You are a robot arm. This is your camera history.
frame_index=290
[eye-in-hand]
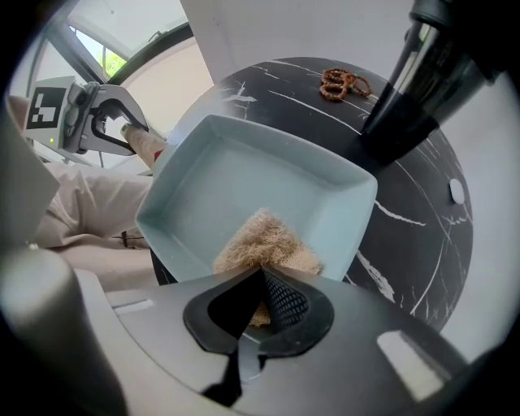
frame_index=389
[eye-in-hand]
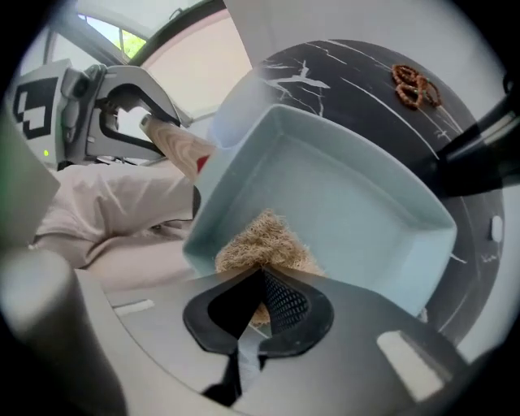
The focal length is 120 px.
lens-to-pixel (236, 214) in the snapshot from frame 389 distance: 4.6 in.
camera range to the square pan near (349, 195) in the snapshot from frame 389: 3.7 in.
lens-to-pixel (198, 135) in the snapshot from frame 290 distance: 5.1 in.
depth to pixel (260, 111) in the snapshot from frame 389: 5.2 in.
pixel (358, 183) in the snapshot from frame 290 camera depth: 3.6 in.
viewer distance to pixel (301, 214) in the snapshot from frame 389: 4.0 in.
